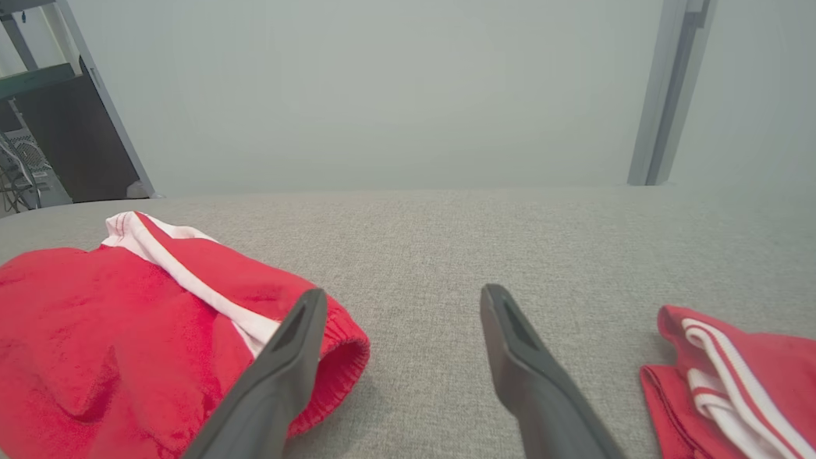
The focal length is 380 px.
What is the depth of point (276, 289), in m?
0.184
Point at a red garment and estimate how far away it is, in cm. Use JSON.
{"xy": [102, 340], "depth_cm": 19.8}
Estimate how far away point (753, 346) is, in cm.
15.3
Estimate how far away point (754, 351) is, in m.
0.151
